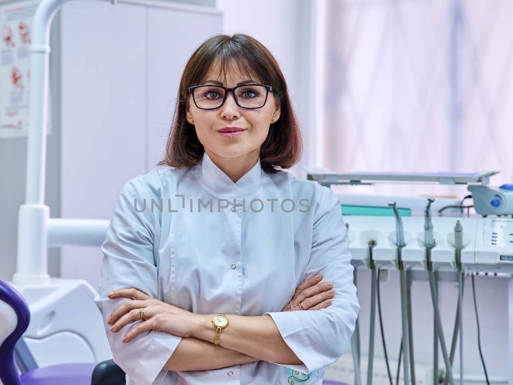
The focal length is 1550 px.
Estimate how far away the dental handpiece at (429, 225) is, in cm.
291.4
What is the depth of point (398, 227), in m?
2.933
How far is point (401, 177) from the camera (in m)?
3.079
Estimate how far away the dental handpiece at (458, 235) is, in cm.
289.7
